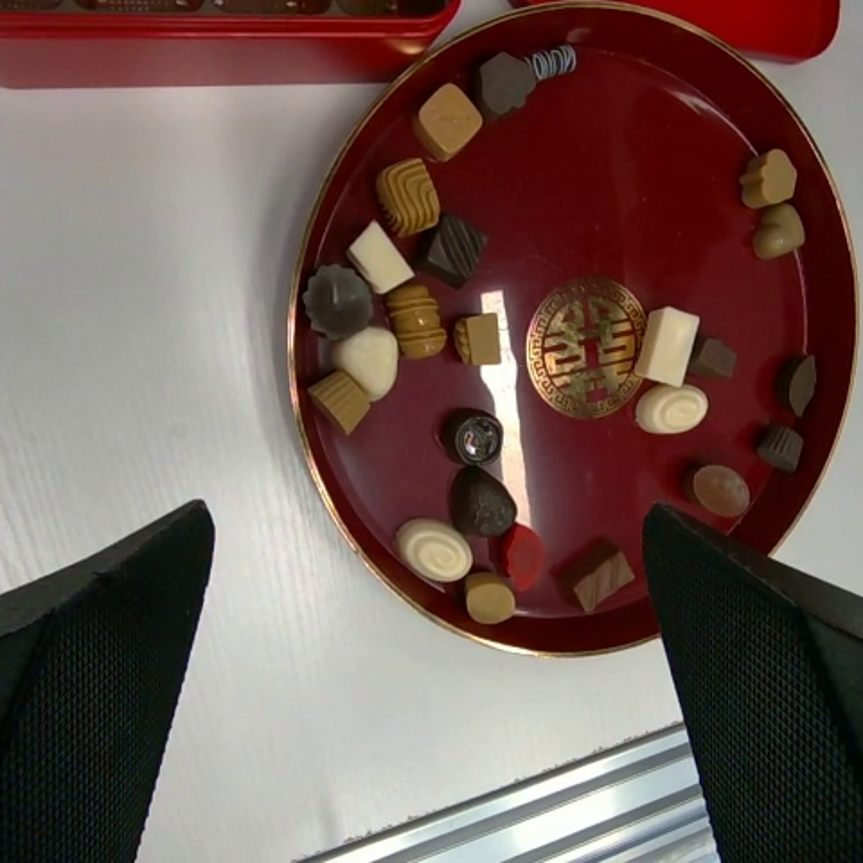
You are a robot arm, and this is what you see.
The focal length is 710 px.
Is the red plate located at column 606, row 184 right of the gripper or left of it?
My answer: right.
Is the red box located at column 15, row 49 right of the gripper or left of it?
My answer: left.
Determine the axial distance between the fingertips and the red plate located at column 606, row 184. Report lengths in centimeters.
Looks like 23.1 centimeters.
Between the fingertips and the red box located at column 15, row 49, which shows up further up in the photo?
In the photo, the red box located at column 15, row 49 appears further up.
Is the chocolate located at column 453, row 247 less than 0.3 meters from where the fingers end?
yes
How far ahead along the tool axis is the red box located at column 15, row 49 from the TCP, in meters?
That'd be 0.161 meters.
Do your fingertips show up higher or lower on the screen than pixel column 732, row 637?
In the picture, the fingertips appear higher than pixel column 732, row 637.
